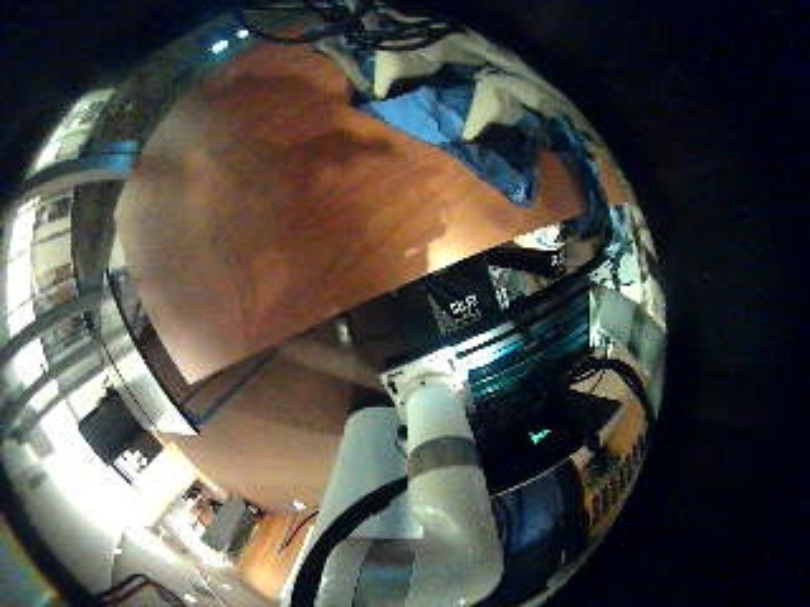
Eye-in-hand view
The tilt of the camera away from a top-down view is 16 deg.
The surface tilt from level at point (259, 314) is 0 deg.
